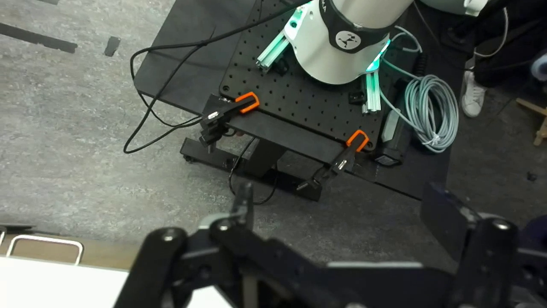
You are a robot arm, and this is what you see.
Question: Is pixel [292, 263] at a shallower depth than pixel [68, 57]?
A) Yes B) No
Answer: A

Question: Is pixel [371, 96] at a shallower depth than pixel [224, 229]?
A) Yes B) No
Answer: B

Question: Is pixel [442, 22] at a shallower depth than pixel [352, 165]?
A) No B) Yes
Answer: A

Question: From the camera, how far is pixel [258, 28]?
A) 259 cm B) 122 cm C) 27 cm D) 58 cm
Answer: D

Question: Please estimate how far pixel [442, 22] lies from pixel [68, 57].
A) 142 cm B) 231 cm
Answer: A

